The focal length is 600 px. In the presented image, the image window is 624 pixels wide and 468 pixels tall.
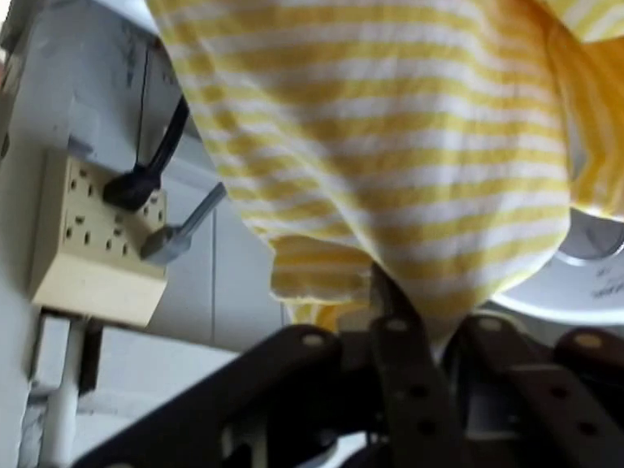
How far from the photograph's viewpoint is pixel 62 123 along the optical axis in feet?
1.51

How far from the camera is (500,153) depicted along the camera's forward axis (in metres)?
0.14

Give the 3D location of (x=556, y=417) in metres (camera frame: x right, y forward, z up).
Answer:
(0.037, 0.092, -0.028)

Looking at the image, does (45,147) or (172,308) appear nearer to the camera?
(45,147)

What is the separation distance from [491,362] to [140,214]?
0.35 metres

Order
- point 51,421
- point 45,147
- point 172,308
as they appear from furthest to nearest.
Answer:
point 172,308, point 45,147, point 51,421

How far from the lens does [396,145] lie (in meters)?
0.14

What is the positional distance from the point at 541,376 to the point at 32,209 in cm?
38.9

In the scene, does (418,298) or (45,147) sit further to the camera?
(45,147)

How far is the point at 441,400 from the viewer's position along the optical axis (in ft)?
0.31

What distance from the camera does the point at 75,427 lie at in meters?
0.40

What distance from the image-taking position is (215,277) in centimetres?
59.2

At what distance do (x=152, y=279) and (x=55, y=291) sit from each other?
0.06 m

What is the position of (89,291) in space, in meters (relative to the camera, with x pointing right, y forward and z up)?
(-0.146, 0.389, -0.038)

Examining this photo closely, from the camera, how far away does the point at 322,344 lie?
118 millimetres

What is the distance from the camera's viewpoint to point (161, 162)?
0.41 m

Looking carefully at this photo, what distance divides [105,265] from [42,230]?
53 mm
